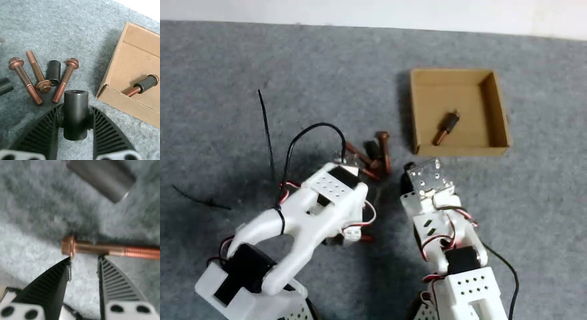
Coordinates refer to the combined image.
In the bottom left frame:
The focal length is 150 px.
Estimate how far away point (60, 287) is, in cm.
10.4
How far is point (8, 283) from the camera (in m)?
0.185
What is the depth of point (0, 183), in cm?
10.9
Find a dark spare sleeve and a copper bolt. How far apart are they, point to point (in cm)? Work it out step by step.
Dark spare sleeve: at (101, 175), depth ≈ 7.8 cm
Copper bolt: at (108, 250), depth ≈ 11.8 cm
Difference in the image plane ≈ 4.3 cm
Depth difference = 11.8 - 7.8 = 4.0 cm
Straight-line distance = sqrt(difference in the image plane^2 + depth difference^2) = sqrt(4.3^2 + 4.0^2) = 5.9 cm
